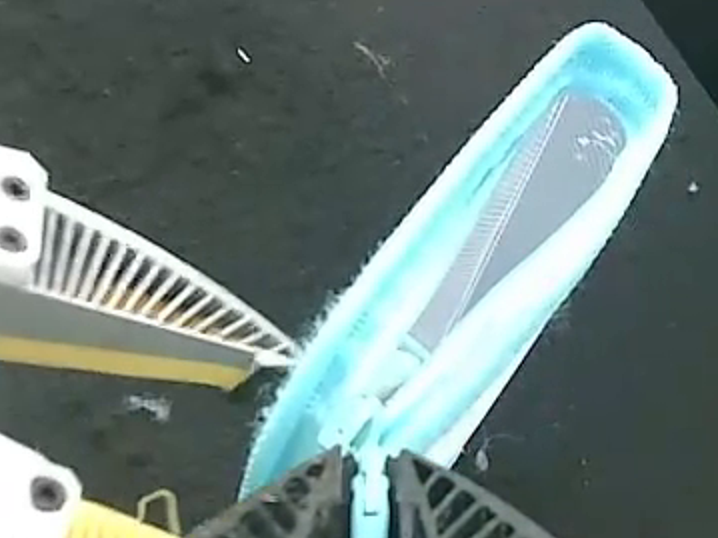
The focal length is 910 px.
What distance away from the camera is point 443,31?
47.1 centimetres

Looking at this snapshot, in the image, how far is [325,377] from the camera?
151mm

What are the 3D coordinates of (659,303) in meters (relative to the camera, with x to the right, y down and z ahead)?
(0.146, 0.016, 0.431)

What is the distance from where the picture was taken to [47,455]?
326mm

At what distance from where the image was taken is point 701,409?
1.345ft

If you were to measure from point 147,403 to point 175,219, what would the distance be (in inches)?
3.16

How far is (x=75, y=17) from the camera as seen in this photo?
41.2cm

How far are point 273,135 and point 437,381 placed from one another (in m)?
0.28

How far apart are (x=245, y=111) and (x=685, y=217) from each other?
0.23 meters

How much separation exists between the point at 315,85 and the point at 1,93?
0.13 metres

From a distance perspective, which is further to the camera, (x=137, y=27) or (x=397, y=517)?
(x=137, y=27)

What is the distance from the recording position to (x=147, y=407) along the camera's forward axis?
342 millimetres

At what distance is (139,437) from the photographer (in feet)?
1.10

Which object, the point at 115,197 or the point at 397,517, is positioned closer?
the point at 397,517

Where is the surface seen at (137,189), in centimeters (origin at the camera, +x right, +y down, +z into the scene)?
(-9.0, -3.2, 38.2)

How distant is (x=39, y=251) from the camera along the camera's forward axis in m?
0.17

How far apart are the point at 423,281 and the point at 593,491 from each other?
0.837ft

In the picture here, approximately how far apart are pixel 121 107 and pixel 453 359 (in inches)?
11.10

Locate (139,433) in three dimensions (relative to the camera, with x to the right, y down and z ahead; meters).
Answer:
(-0.080, 0.060, 0.337)

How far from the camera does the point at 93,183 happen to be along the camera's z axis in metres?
0.38

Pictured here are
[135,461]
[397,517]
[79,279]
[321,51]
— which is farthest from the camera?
[321,51]

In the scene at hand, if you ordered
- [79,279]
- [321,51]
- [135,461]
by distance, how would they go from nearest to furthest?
[79,279] < [135,461] < [321,51]

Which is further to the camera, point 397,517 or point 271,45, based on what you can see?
point 271,45
